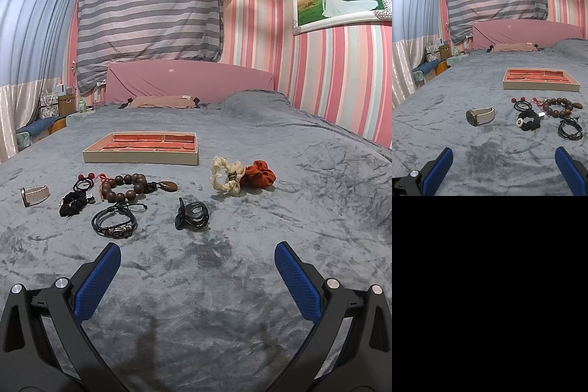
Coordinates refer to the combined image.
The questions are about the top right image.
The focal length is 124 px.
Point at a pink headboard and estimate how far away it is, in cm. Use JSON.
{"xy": [527, 33], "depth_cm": 175.1}
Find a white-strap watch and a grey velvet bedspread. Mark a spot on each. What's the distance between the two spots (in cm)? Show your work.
White-strap watch: at (480, 116), depth ~ 31.5 cm
Grey velvet bedspread: at (493, 160), depth ~ 22.5 cm
Offset across the image ~ 9.1 cm
Depth offset = 31.5 - 22.5 = 9.0 cm
Total distance = sqrt(offset across the image**2 + depth offset**2) = sqrt(9.1**2 + 9.0**2) = 12.8 cm
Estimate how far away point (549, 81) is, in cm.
56.6
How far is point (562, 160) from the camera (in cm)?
9.1
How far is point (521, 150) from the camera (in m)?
0.242
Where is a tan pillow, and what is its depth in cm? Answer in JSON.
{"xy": [515, 47], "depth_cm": 171.2}
